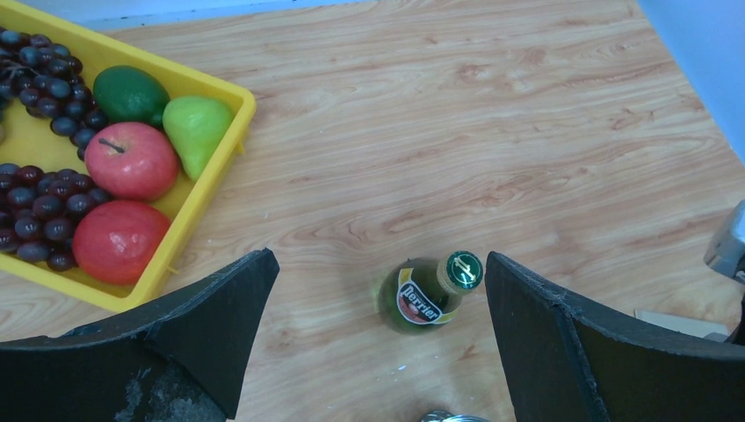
1. What side-to-side motion aligns the claw with the green bottle at x=425, y=287?
Options: 3.5 cm right | 3.5 cm left
3.5 cm right
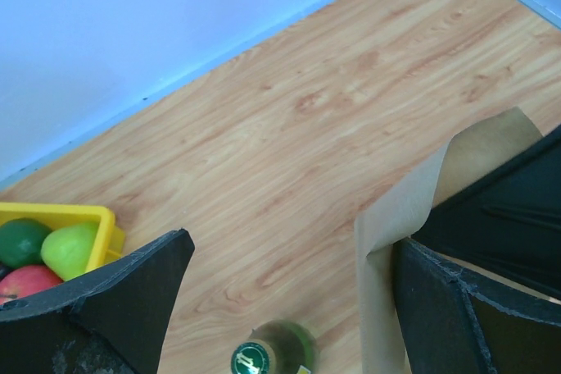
2. What side-to-side motion aligns the claw with the green bottle at x=273, y=359, in cm?
0.8 cm left
